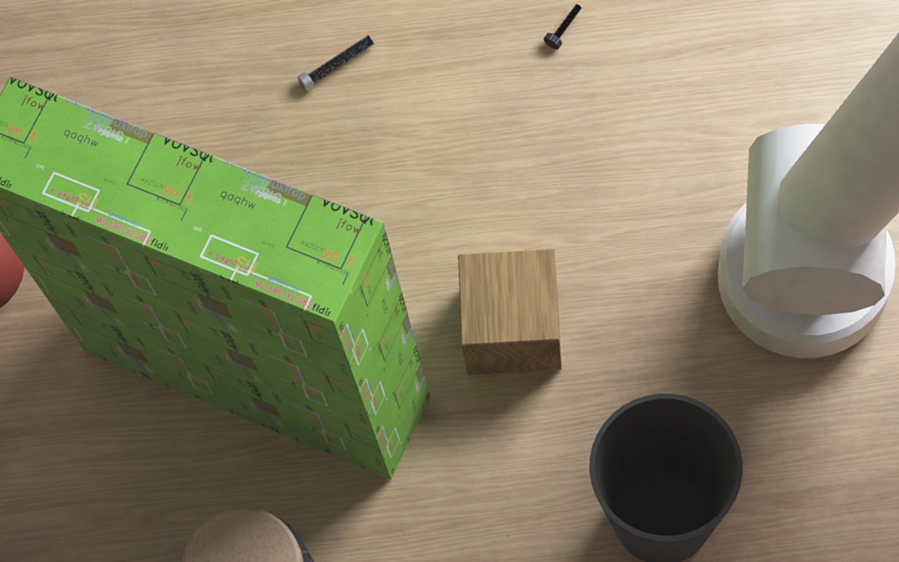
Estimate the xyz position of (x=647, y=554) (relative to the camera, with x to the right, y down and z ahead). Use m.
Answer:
(0.113, 0.156, 1.293)

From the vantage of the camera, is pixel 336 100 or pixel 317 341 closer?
pixel 317 341

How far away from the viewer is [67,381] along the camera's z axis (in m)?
1.398

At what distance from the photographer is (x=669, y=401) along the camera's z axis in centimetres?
125.4

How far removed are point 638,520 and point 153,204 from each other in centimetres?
38.3

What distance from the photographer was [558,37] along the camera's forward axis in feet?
4.748

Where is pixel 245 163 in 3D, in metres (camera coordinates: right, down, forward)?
(-0.130, -0.075, 1.440)

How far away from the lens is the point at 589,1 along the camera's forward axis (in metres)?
1.462

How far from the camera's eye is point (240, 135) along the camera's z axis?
144.7cm

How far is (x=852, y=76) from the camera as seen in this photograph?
143.1 centimetres

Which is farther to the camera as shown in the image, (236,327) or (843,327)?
(843,327)

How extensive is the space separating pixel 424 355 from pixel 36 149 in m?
0.336

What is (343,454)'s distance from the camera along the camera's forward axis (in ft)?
4.443

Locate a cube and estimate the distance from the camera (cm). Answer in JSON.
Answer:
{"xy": [509, 312], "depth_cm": 133.2}

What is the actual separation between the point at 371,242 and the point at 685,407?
245 millimetres

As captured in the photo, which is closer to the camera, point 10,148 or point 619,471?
point 10,148

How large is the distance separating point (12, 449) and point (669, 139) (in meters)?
0.451

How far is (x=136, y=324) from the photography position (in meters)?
1.272
